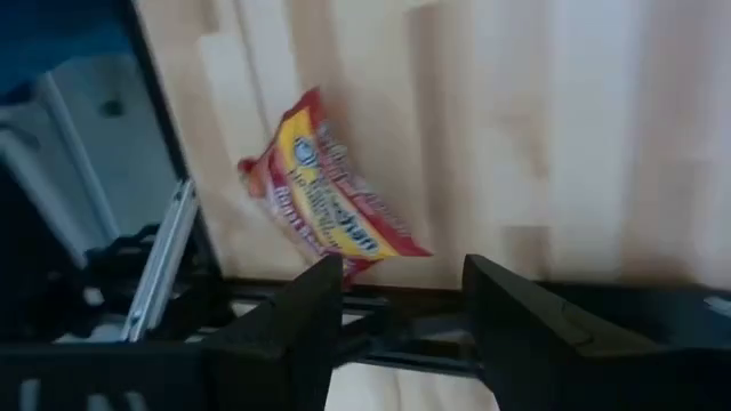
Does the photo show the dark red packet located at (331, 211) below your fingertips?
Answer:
no
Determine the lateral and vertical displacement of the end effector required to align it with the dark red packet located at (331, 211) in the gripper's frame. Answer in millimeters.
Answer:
38 millimeters to the left; 36 millimeters down
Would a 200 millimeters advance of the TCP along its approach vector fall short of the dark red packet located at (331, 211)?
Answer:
no
